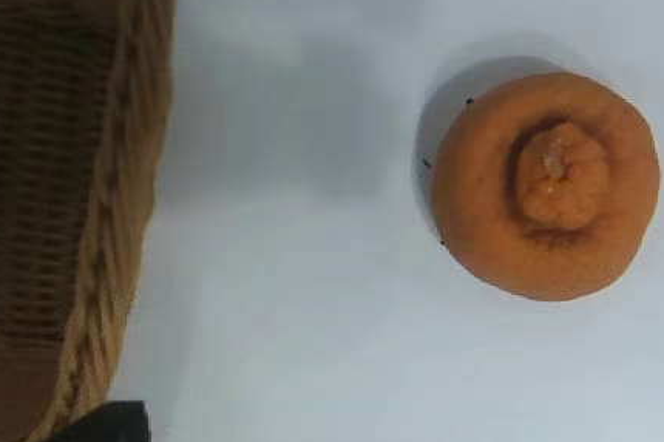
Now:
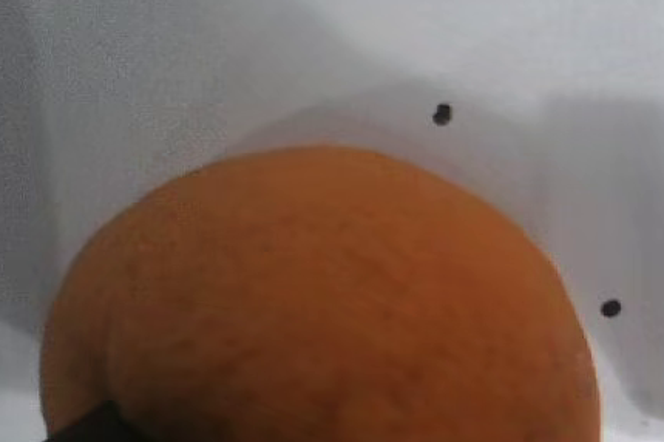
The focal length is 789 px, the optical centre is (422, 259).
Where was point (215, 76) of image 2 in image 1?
[505, 53]
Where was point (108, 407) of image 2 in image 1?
on the gripper
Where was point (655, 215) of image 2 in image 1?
out of view
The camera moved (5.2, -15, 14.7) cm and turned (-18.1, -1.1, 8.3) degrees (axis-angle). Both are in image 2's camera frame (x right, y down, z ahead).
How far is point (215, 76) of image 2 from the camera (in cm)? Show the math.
Same point in image 1: (505, 53)
Lens distortion: small
Without the rotation = (505, 53) rotated by (18.1, 1.1, -8.3) degrees = (479, -262)
Disparity in y = -262 - 76 = -338 px
Pixels from centre = -262 - 259 = -521 px
Depth = (focal length * move down - pixels from centre * move ahead) / disparity = (789 * (-15) - (-521) * 14.7) / (-338) = (-11835 - (-7658.7)) / (-338) = -4176.3 / (-338) = 12.4 cm
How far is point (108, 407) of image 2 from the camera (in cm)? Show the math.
Same point in image 1: it moves with the camera, so can't triangulate
Depth ≈ 11.1 cm
